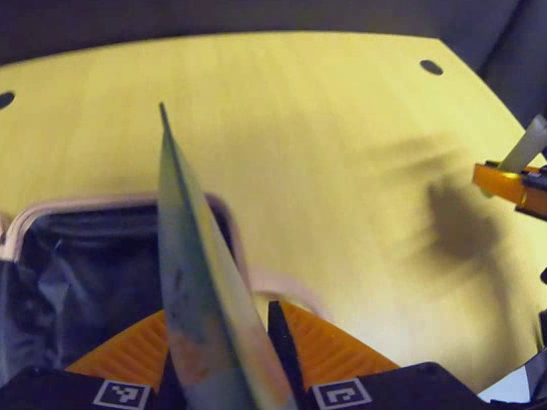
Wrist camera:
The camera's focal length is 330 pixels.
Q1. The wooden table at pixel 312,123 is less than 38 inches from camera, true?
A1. Yes

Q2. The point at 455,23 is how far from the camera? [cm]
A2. Estimated at 54.1 centimetres.

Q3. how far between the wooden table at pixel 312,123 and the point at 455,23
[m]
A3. Around 0.516 metres, point to point.

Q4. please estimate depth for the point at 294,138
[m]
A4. I'd say 0.416 metres.

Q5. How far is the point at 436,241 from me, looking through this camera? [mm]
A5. 361 millimetres.

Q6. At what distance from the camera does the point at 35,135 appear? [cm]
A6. About 37.1 centimetres from the camera.

